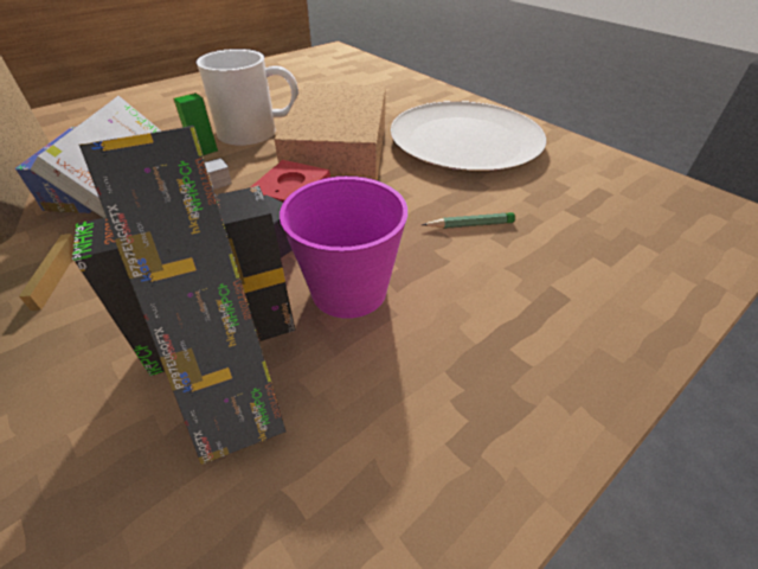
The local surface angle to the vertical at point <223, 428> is 29 degrees.
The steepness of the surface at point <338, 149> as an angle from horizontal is 90 degrees.
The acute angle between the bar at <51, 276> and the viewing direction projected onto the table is 7 degrees.
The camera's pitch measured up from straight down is 46 degrees.
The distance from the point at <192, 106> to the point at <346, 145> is 19 centimetres.
